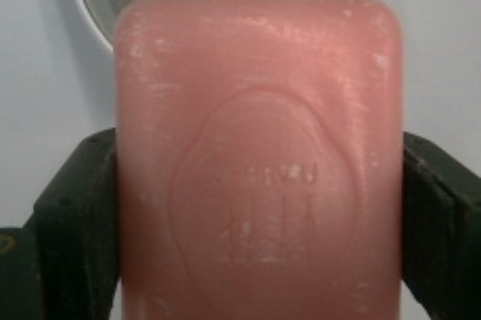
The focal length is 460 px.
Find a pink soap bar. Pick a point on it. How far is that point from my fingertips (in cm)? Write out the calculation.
Where the fingertips would meet: at (252, 166), depth ~ 11.2 cm
Pink soap bar: at (258, 76), depth ~ 7.7 cm
Forward = object depth - fingertip depth = 7.7 - 11.2 = -3.5 cm
Right of the fingertips ~ -0.2 cm
Down from the fingertips ~ -1.7 cm
Straight-line distance = sqrt(forward**2 + right**2 + down**2) = sqrt((-3.5)**2 + (-0.2)**2 + (-1.7)**2) = 3.9 cm
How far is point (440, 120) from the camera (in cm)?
18.2
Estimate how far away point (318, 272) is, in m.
0.079
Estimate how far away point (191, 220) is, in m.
0.079
